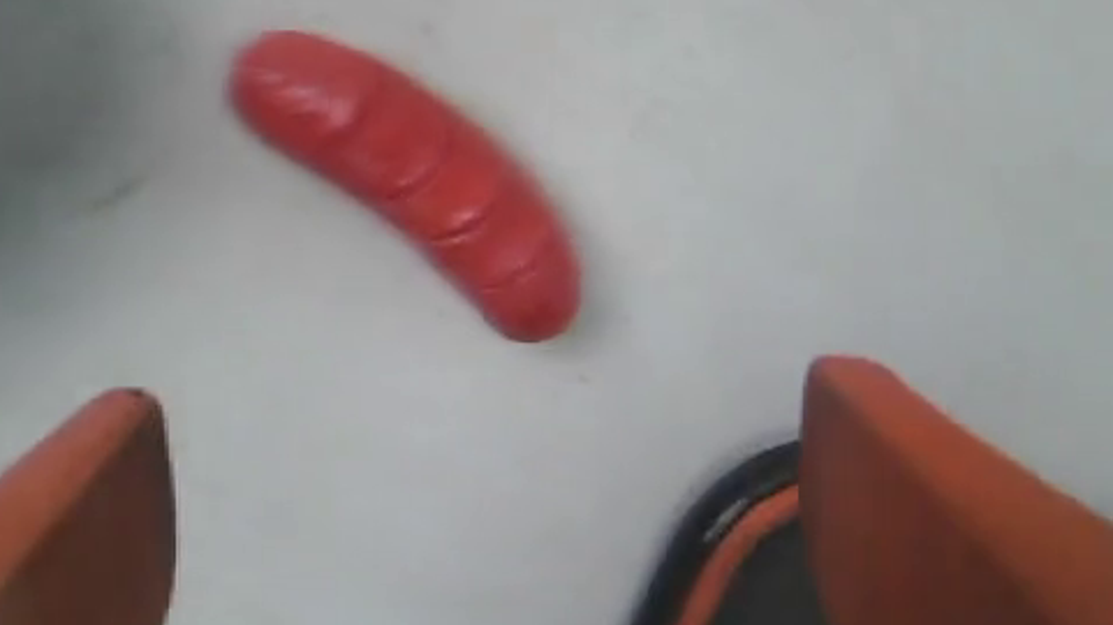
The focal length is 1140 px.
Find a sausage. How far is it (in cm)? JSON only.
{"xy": [327, 103], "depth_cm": 23.2}
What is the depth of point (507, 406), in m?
0.267
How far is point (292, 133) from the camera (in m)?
0.234
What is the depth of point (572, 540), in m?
0.272
